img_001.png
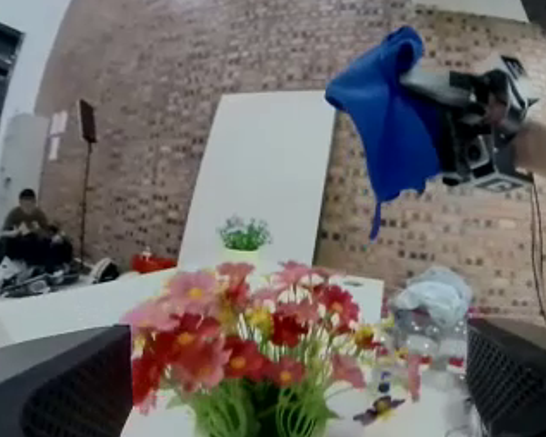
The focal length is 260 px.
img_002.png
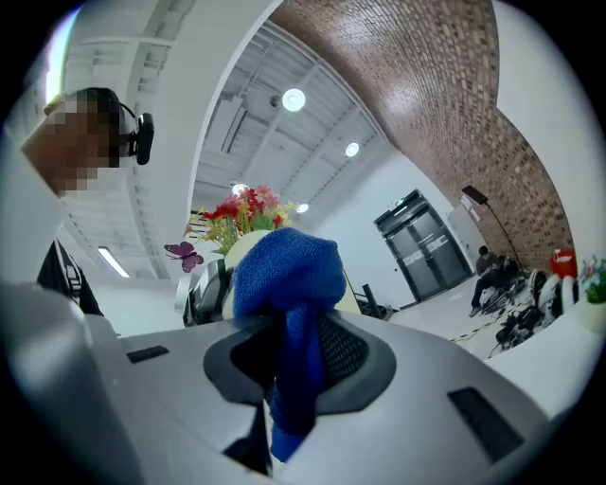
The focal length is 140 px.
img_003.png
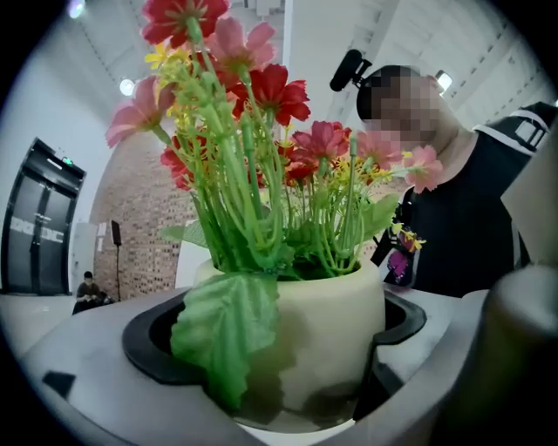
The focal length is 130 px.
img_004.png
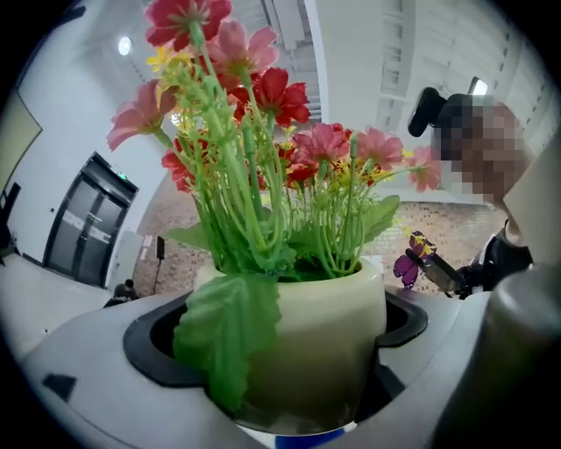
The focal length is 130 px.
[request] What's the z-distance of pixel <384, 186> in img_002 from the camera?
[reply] 15.1 feet
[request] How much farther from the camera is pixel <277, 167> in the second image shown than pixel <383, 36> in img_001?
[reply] 11.5 feet
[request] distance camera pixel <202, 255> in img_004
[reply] 6.2 feet
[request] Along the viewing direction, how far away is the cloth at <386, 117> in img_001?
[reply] 0.7 feet
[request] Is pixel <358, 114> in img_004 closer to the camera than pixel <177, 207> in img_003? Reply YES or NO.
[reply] YES
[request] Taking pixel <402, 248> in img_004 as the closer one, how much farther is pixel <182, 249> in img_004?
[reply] 2.4 feet
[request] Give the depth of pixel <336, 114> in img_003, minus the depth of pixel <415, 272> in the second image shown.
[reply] -8.4 feet
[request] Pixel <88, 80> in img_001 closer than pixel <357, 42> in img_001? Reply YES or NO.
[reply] NO
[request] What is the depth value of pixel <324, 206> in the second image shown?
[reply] 21.8 feet
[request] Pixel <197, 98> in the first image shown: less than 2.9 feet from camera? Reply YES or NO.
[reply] NO
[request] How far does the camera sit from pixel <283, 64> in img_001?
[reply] 5.6 feet
